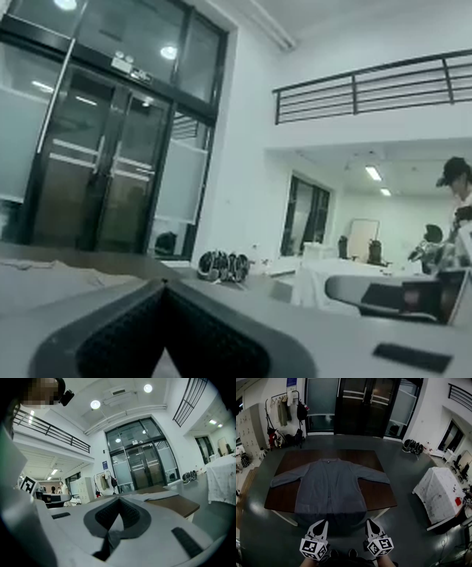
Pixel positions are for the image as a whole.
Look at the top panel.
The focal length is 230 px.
Distance of the spot at column 330, row 152 from the lens? I need it in m. Round it. Just the number. 4.6
what is distance of the spot at column 158, row 33 to the camera
I need it in m. Round it. Just the number. 3.1
The spot at column 178, row 169 or the spot at column 269, row 264, farther from camera? spot at column 269, row 264
Between the spot at column 3, row 138 and the spot at column 85, row 197, what's closest to the camera? spot at column 3, row 138
distance camera the spot at column 267, row 189
I need it in m. Round it. Just the number. 4.8
